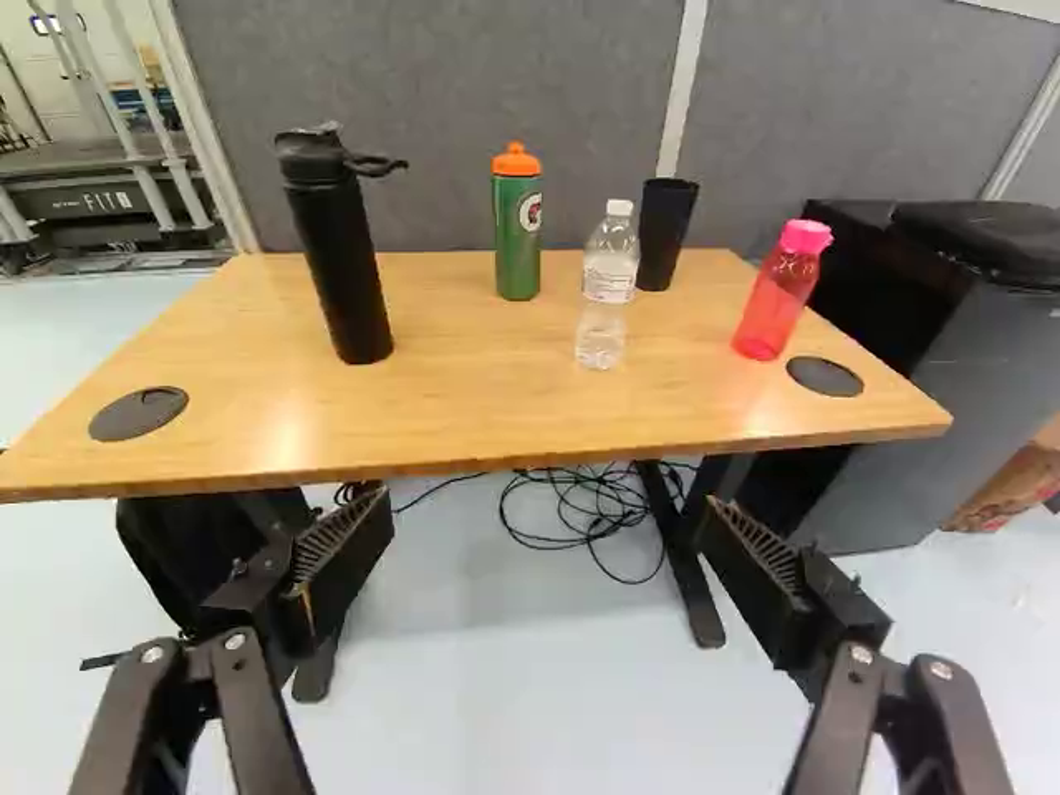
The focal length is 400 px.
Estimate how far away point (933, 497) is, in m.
0.96
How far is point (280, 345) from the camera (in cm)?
55.7
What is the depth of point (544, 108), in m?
0.74
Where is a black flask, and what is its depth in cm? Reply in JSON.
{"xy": [340, 267], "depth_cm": 44.0}
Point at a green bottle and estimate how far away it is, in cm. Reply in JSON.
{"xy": [517, 242], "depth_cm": 61.6}
